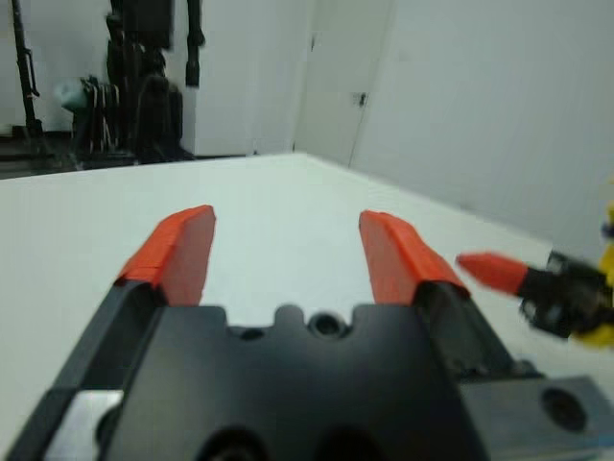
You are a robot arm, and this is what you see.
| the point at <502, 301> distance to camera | 0.387 m. |
